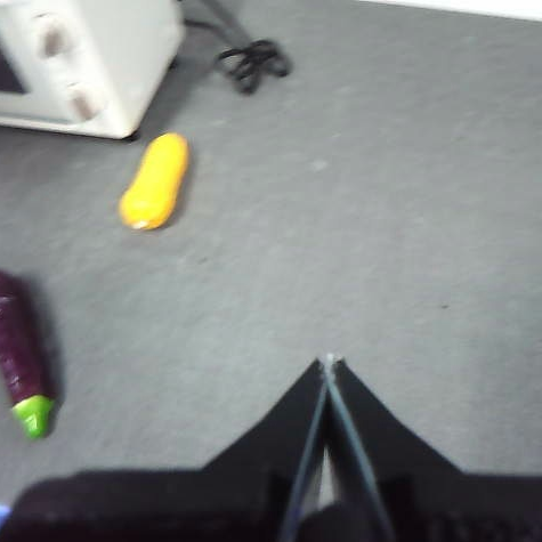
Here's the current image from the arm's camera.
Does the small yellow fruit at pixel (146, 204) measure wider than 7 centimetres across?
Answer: no
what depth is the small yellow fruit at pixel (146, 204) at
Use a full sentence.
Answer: Seen from the camera, the small yellow fruit at pixel (146, 204) lies at a depth of 51.8 centimetres.
